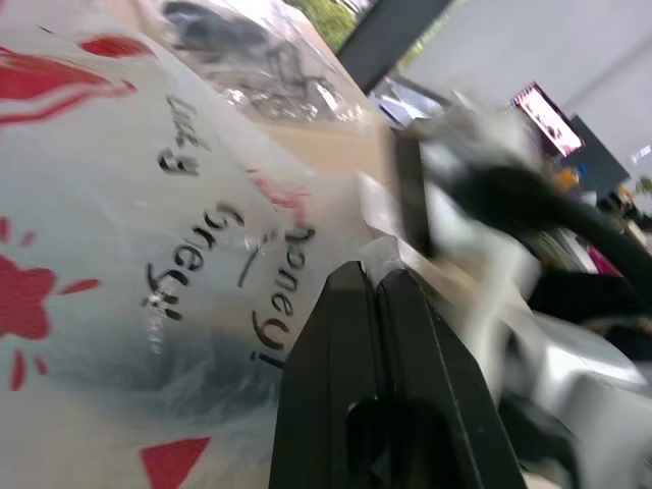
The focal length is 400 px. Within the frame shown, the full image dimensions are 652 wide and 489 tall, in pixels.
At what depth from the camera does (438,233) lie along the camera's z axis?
106 millimetres

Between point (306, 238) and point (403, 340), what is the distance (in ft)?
0.184

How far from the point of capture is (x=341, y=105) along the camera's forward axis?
47.8cm

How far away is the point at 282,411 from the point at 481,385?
0.101 ft

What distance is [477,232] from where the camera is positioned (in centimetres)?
10.5

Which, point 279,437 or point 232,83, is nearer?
point 279,437

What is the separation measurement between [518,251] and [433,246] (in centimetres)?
2.1

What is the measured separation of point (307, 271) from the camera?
4.38 inches

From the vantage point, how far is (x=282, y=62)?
1.384 feet

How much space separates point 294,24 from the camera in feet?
1.677

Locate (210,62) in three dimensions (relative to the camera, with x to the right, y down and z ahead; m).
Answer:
(-0.107, -0.168, 0.362)

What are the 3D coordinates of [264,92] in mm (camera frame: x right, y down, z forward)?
(-61, -150, 388)

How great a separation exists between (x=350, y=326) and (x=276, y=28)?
48.4cm

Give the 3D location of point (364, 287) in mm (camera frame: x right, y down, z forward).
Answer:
(7, 8, 82)

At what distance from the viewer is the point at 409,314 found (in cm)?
7.1

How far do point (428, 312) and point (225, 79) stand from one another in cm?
34.8

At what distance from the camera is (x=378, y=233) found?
114 mm

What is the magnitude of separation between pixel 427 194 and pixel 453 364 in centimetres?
5.5

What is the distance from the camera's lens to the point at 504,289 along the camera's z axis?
0.104m
